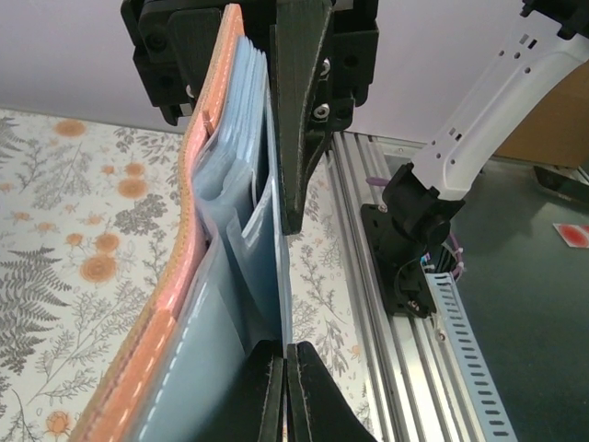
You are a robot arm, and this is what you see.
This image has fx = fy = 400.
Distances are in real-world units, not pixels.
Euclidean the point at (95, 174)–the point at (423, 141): 63.4 centimetres
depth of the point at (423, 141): 84.5 centimetres
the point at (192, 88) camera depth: 16.5 centimetres
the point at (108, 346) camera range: 41.0 centimetres
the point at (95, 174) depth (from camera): 57.3 centimetres
